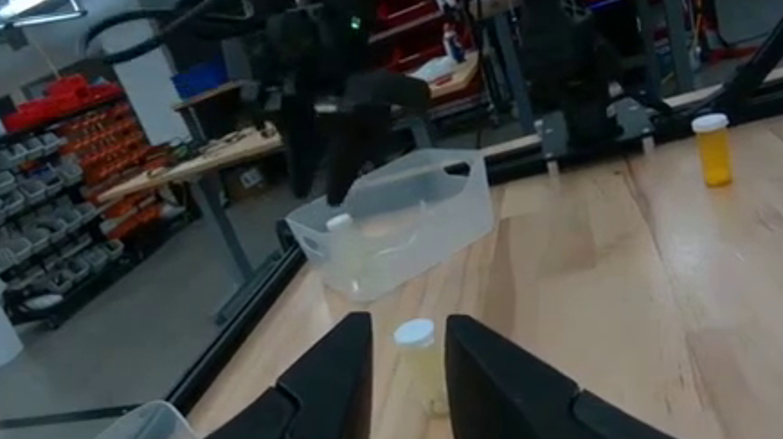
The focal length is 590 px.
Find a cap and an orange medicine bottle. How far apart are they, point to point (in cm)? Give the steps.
Cap: at (416, 331), depth ≈ 36.1 cm
Orange medicine bottle: at (711, 125), depth ≈ 51.0 cm
Difference across the image ≈ 31.7 cm
Depth difference = 51.0 - 36.1 = 14.9 cm
Distance = √(difference across the image² + depth difference²) = √(31.7² + 14.9²) = 35.0 cm
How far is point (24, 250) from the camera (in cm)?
379.2
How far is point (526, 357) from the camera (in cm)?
8.6
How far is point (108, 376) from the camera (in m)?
2.78
